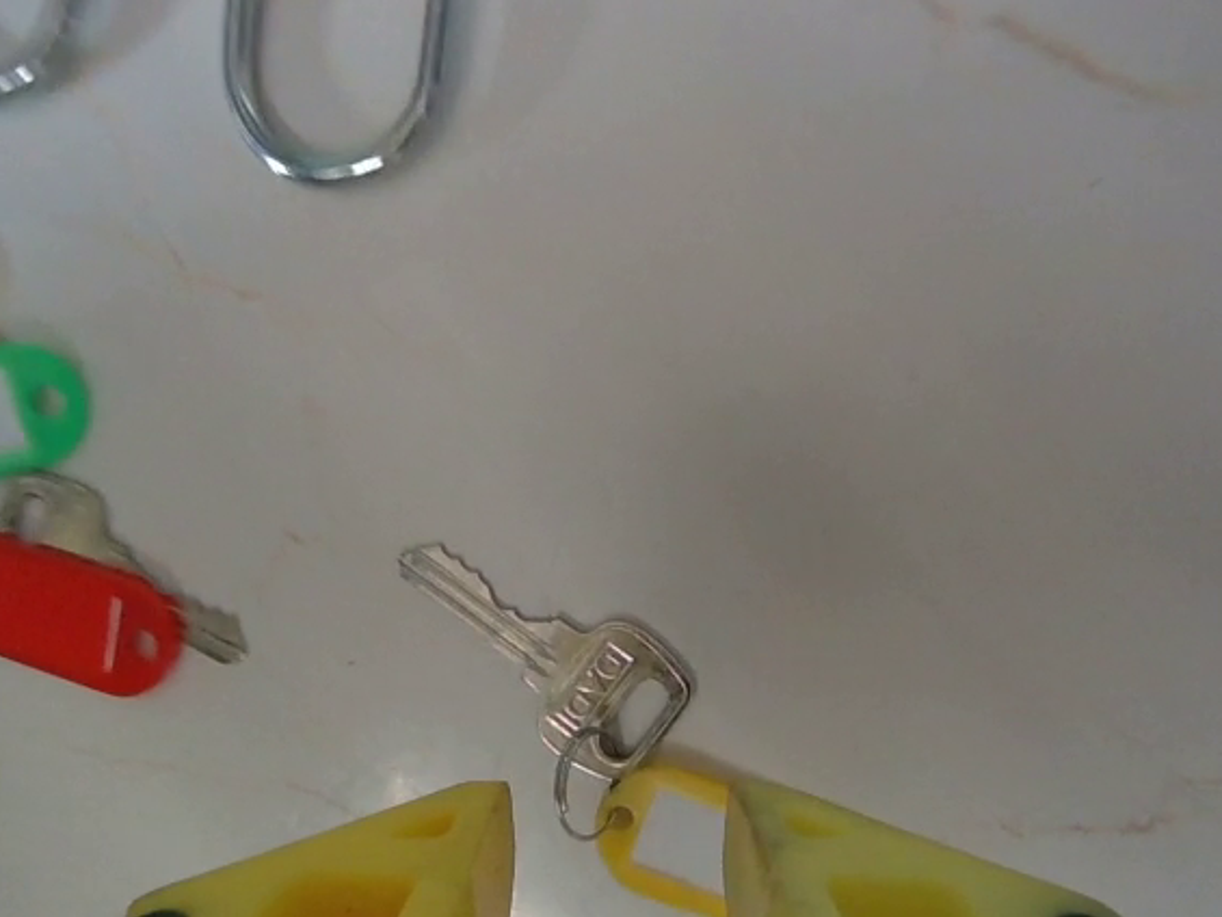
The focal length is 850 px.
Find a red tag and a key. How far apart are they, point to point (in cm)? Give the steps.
Red tag: at (85, 621), depth: about 15.0 cm
Key: at (585, 671), depth: about 14.0 cm
Offset in the image plane: about 8.9 cm
Depth offset = 15.0 - 14.0 = 1.0 cm
Distance = sqrt(offset in the image plane^2 + depth offset^2) = sqrt(8.9^2 + 1.0^2) = 9.0 cm
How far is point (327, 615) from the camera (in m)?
0.15
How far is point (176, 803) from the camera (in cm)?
15.5
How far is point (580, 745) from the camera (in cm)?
14.1
